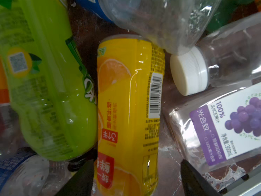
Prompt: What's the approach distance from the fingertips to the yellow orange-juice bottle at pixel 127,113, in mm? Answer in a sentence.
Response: For the fingertips to be even with the yellow orange-juice bottle at pixel 127,113, the arm must advance 15 mm.

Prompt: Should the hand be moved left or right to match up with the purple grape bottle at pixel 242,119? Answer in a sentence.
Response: Compared with the jaws, the purple grape bottle at pixel 242,119 is off to the right.

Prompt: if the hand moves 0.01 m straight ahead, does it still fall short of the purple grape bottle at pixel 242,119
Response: Yes

